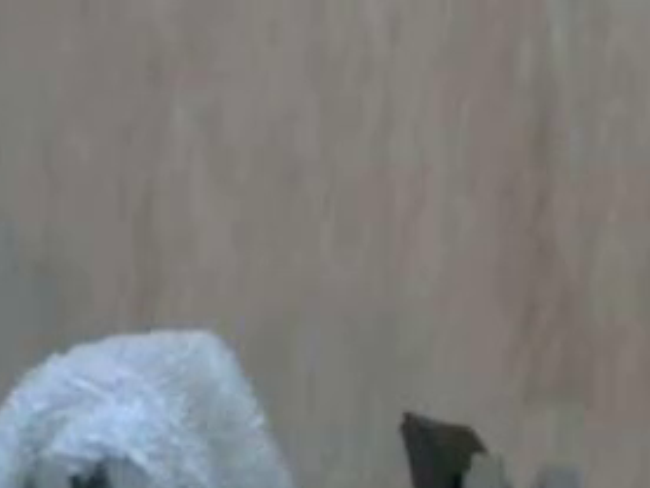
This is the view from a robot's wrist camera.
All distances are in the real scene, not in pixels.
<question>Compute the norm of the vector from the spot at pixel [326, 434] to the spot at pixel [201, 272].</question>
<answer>Approx. 7.2 centimetres.</answer>
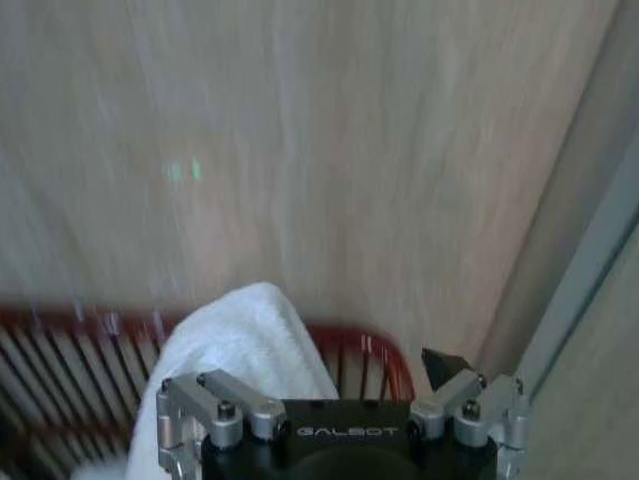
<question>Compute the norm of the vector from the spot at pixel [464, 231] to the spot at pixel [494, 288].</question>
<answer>Approx. 5.2 centimetres.</answer>
